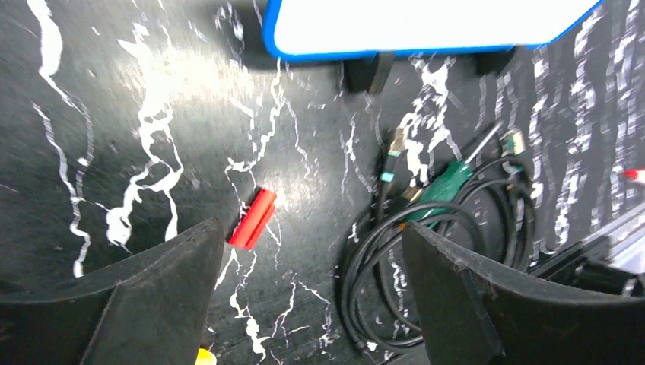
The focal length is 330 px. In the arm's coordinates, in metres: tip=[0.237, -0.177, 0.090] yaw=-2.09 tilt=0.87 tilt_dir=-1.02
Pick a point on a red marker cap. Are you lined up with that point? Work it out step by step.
Red marker cap: at (249, 230)
Spot straight below the gripper: (256, 199)
Gap right in the picture ≈ -0.005 m
Gap up in the picture ≈ -0.019 m
Picture right, in the arm's axes = (cos(yaw), sin(yaw)) = (cos(-2.09), sin(-2.09)) = (-0.496, -0.868)
Picture up, in the arm's axes = (-sin(yaw), cos(yaw)) = (0.868, -0.496)
Move = gap right × picture right + gap up × picture up = -0.005 × (-0.496, -0.868) + (-0.019) × (0.868, -0.496) = (-0.014, 0.014) m
Goal = tip + move = (0.237, -0.177) + (-0.014, 0.014) = (0.223, -0.163) m
Length of the move = √((-0.014)² + 0.014²) = 0.01980 m
Lined up (within 0.02 m)? 0.01980 < 0.02, so yes
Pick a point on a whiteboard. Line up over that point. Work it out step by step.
Whiteboard: at (314, 30)
Spot straight below the gripper: (256, 199)
Gap right in the picture ≈ 0.022 m
Gap up in the picture ≈ 0.097 m
Picture right, in the arm's axes = (cos(yaw), sin(yaw)) = (cos(-2.09), sin(-2.09)) = (-0.496, -0.868)
Picture up, in the arm's axes = (-sin(yaw), cos(yaw)) = (0.868, -0.496)
Move = gap right × picture right + gap up × picture up = 0.022 × (-0.496, -0.868) + 0.097 × (0.868, -0.496) = (0.073, -0.067) m
Goal = tip + move = (0.237, -0.177) + (0.073, -0.067) = (0.310, -0.244) m
Length of the move = √(0.073² + (-0.067)²) = 0.099 m
Lined up before moving (within 0.02 m)? 0.099 ≥ 0.02, so no
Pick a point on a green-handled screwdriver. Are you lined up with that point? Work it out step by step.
Green-handled screwdriver: at (442, 190)
Spot straight below the gripper: (256, 199)
Gap right in the picture ≈ 0.155 m
Gap up in the picture ≈ -0.003 m
Picture right, in the arm's axes = (cos(yaw), sin(yaw)) = (cos(-2.09), sin(-2.09)) = (-0.496, -0.868)
Picture up, in the arm's axes = (-sin(yaw), cos(yaw)) = (0.868, -0.496)
Move = gap right × picture right + gap up × picture up = 0.155 × (-0.496, -0.868) + (-0.003) × (0.868, -0.496) = (-0.079, -0.133) m
Goal = tip + move = (0.237, -0.177) + (-0.079, -0.133) = (0.158, -0.310) m
Length of the move = √((-0.079)² + (-0.133)²) = 0.155 m
Lined up (within 0.02 m)? 0.155 ≥ 0.02, so no
